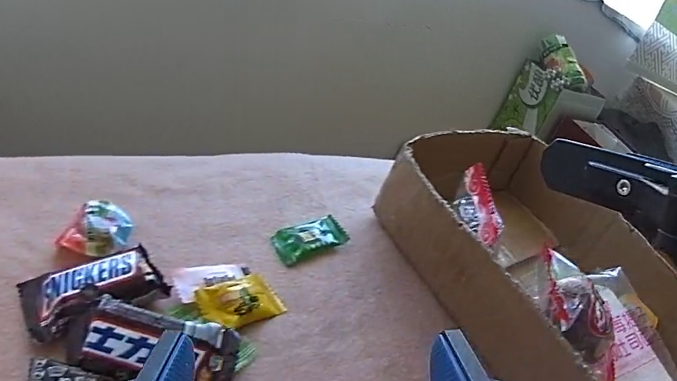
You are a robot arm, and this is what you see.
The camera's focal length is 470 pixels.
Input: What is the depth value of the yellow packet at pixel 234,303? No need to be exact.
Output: Approximately 24 centimeters
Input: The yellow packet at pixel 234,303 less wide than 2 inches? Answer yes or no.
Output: Yes
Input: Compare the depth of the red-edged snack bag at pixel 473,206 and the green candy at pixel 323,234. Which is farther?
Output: The green candy
